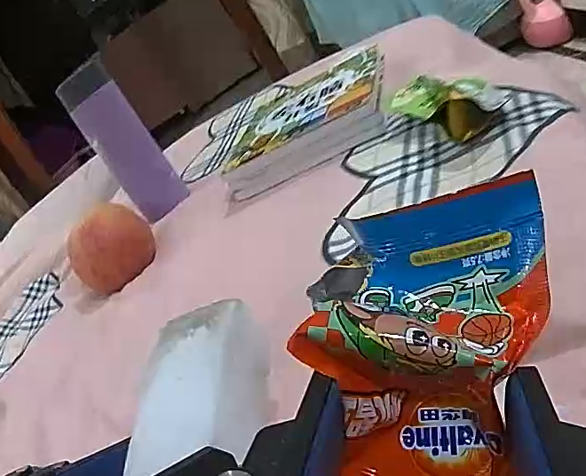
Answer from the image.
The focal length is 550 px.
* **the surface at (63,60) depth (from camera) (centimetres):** 359.1
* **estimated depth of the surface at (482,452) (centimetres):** 10.3
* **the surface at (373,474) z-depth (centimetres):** 11.1
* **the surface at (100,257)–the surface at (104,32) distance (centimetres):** 357.5
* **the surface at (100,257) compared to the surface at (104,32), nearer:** surface at (100,257)
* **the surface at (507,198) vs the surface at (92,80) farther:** surface at (92,80)
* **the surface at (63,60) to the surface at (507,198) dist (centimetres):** 408.7
